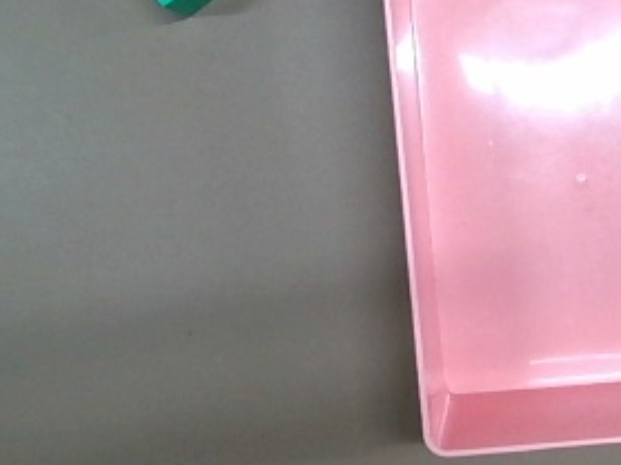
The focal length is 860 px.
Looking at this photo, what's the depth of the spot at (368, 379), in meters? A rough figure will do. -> The camera is 0.65 meters from the spot at (368, 379).
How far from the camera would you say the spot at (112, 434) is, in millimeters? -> It's about 691 millimeters away.
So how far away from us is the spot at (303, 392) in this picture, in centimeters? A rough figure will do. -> About 66 centimeters.
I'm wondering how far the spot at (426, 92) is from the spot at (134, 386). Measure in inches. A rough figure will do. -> Estimated: 12 inches.
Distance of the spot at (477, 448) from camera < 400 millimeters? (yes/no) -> no
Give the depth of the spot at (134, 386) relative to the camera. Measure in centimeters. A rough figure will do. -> Roughly 68 centimeters.
